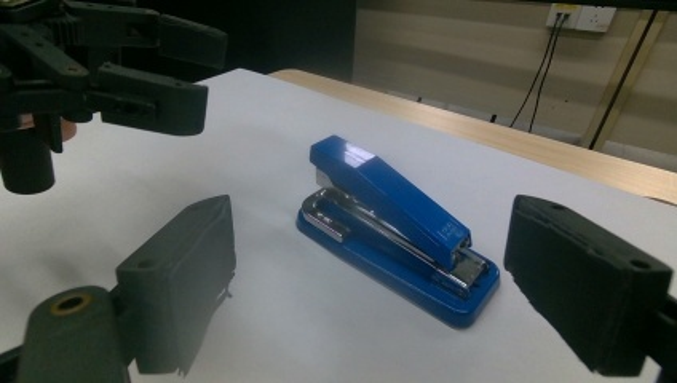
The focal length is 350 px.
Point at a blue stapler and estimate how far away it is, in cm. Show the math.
Location: (369, 217)
Endpoints: (318, 180), (490, 295)
Apparent size = sqrt((490 - 318)^2 + (295 - 180)^2) = 207 px
Real size ≈ 12.8 cm
Depth = focal length * real size / apparent size = 350 * 12.8 / 207 = 21.6 cm
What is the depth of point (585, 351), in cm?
7.0
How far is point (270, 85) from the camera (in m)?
0.485
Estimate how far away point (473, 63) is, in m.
1.306
